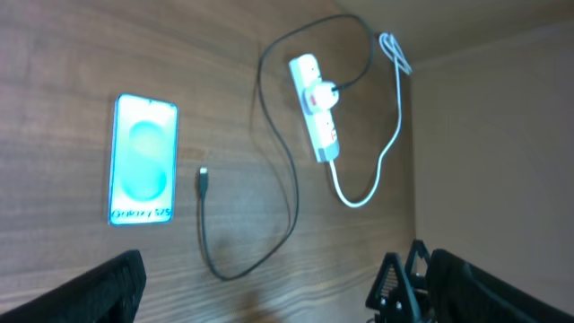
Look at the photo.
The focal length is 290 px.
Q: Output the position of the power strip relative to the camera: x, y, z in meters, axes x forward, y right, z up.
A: 0.533, 0.030, 0.177
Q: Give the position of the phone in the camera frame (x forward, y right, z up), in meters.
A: 0.339, -0.167, 0.028
